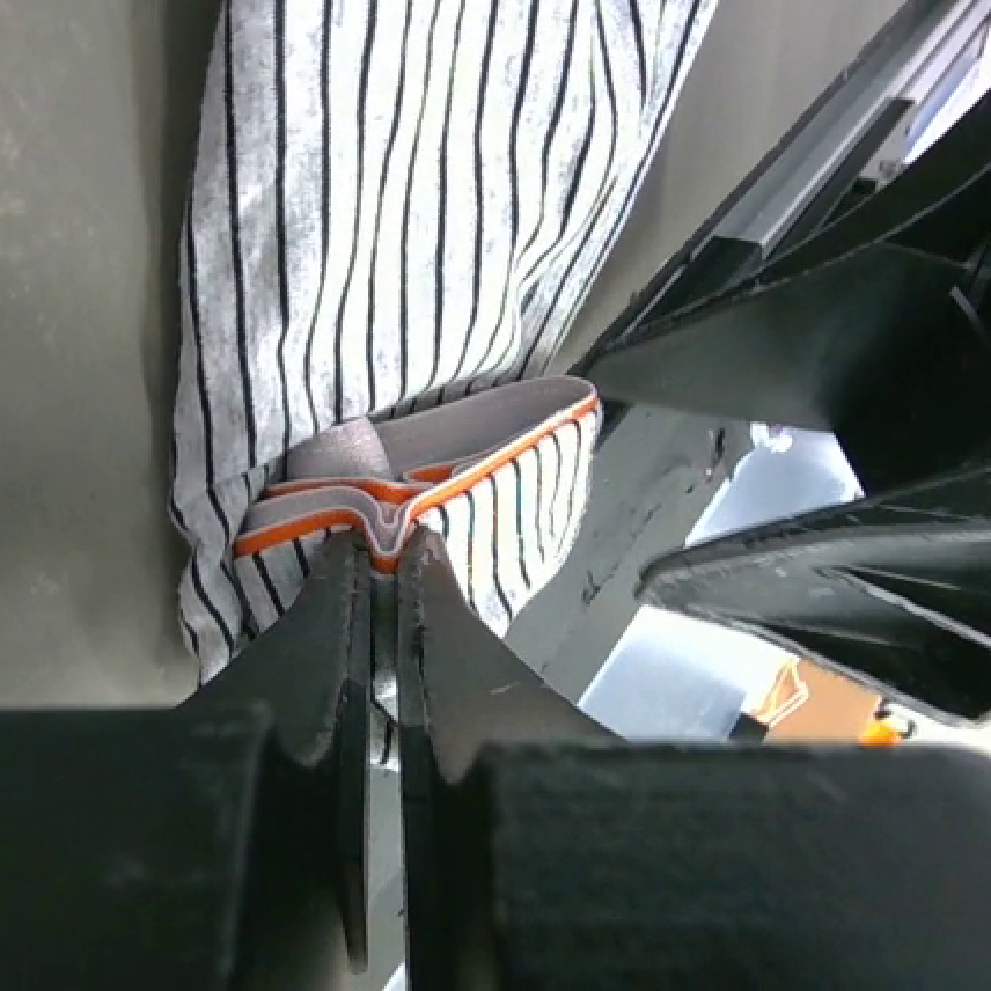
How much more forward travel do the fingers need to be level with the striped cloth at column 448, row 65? Roughly 4.4 cm
